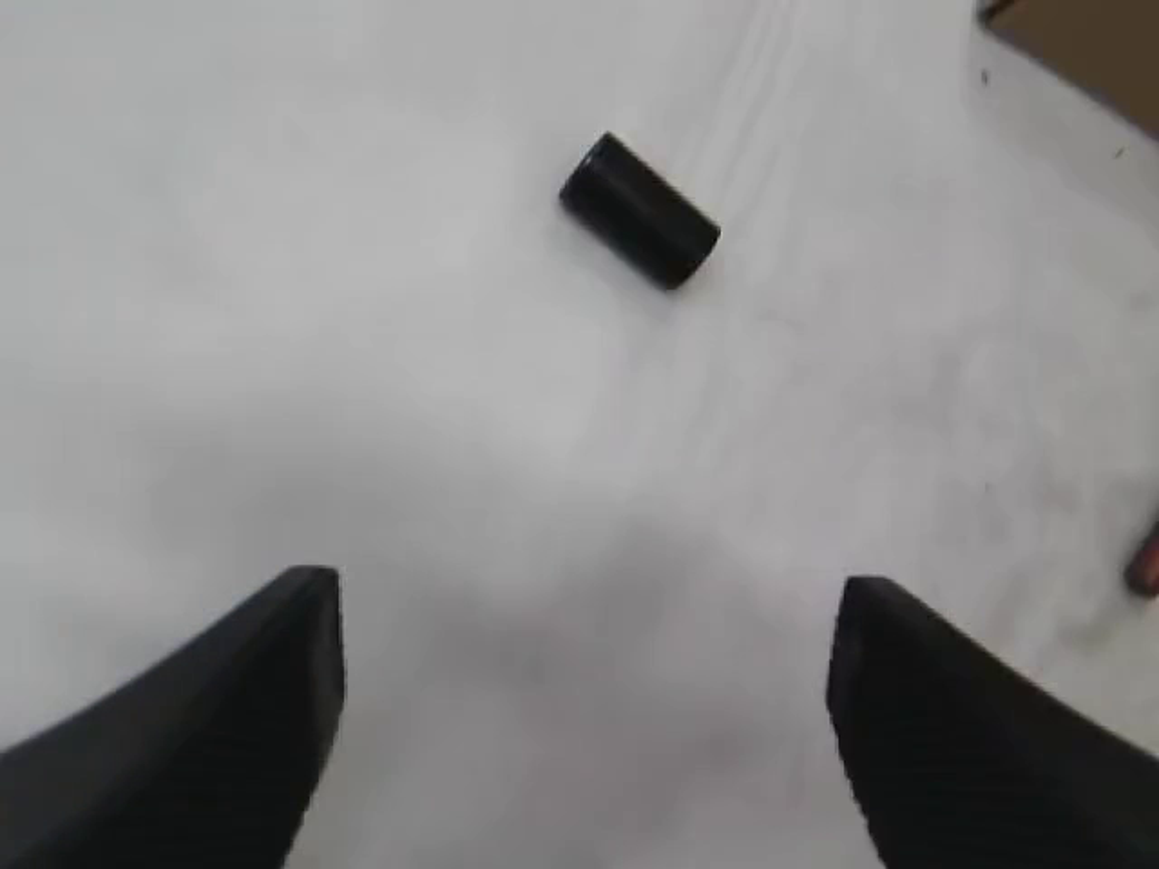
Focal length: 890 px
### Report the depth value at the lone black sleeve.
19.4 centimeters, roughly.

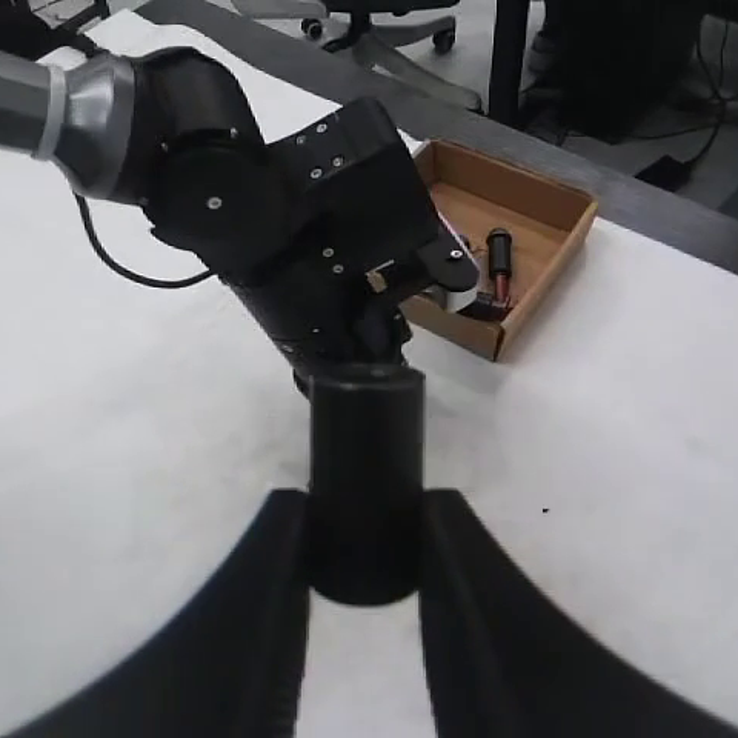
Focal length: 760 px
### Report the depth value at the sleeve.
11.2 centimeters, roughly.

